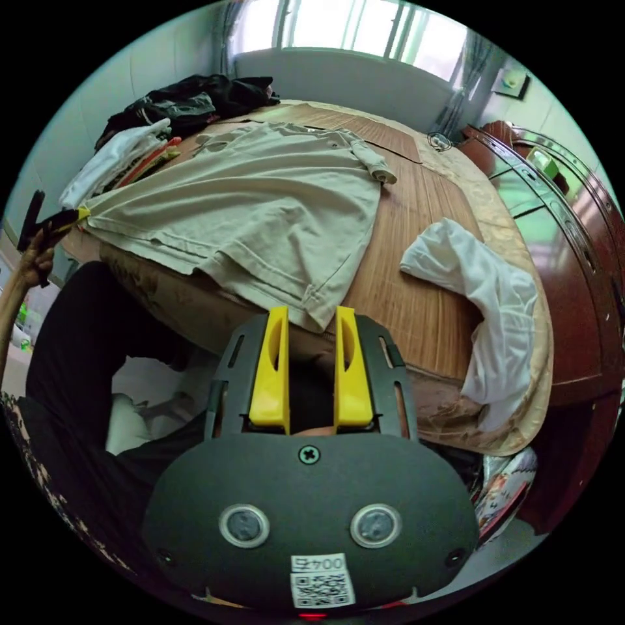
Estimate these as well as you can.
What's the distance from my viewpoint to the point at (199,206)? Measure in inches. approximately 9.7 inches
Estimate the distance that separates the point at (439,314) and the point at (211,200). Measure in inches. approximately 16.3 inches
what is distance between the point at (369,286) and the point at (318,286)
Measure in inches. approximately 2.8 inches
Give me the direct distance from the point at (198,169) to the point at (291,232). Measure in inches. approximately 13.1 inches
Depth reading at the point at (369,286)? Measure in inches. approximately 9.2 inches
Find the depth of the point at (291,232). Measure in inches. approximately 9.4 inches
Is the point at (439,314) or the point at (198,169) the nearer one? the point at (439,314)
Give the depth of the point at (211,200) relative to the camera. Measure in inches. approximately 9.8 inches
